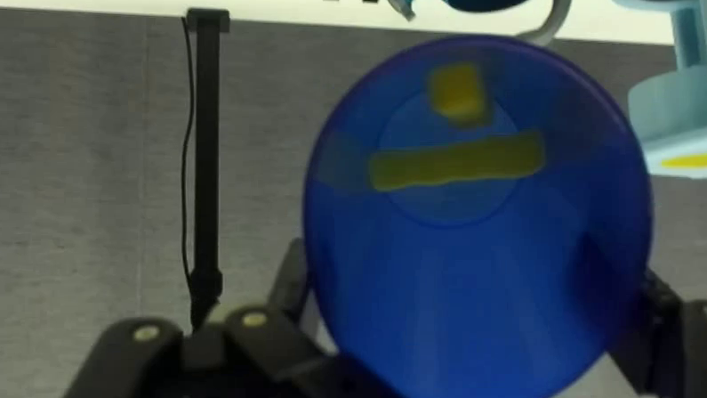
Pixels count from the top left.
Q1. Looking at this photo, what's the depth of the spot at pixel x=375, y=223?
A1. Approximately 0.154 m.

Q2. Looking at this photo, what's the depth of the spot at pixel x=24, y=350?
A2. Approximately 1.074 m.

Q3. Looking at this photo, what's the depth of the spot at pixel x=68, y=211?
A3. Approximately 1.115 m.

